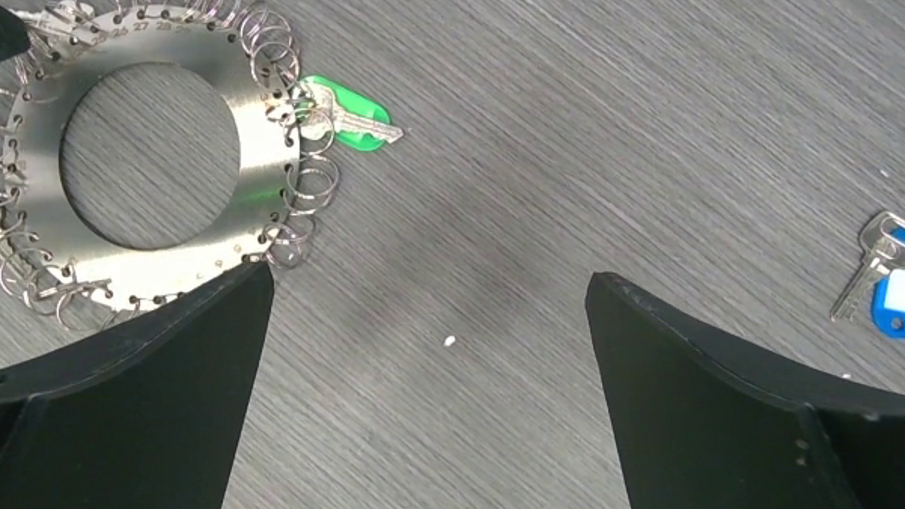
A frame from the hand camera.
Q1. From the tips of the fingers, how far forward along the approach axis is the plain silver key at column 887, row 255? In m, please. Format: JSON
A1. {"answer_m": 0.067}

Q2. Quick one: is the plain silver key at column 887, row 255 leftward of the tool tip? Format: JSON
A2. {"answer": false}

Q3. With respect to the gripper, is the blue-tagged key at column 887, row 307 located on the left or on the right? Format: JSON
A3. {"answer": "right"}

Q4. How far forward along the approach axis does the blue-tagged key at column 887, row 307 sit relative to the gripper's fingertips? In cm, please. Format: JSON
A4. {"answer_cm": 4.9}

